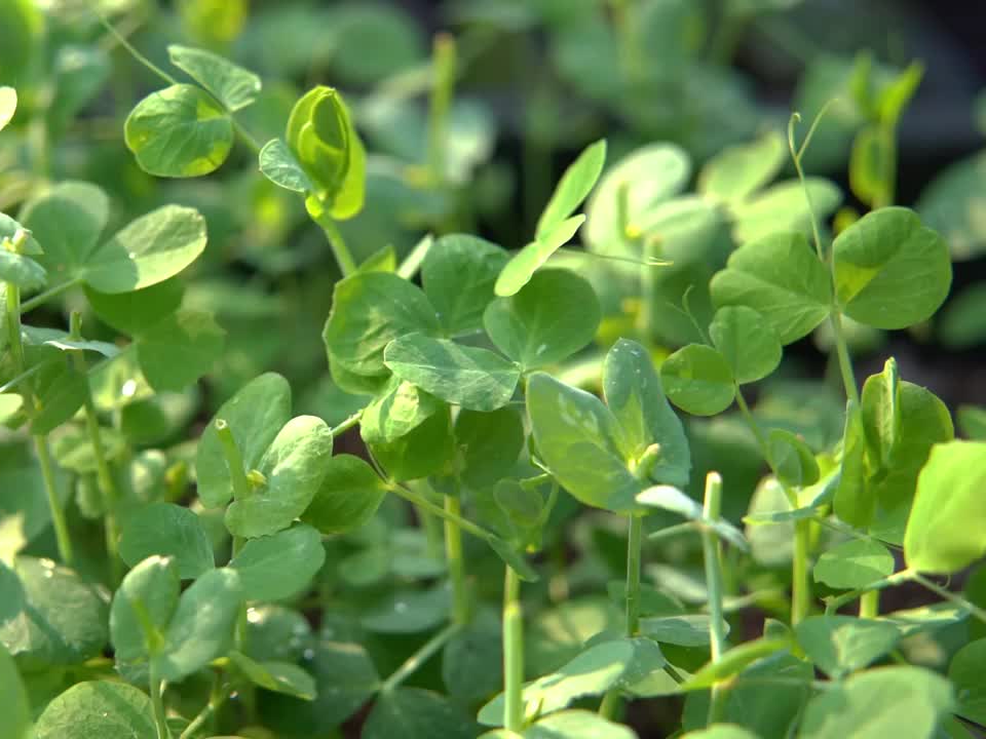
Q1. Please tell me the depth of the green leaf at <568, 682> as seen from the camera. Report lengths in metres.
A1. 0.333 m.

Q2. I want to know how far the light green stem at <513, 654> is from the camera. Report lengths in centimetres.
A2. 31.7 cm.

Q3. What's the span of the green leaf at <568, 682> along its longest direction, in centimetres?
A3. 3.1 cm.

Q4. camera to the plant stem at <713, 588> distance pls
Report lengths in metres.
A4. 0.329 m.

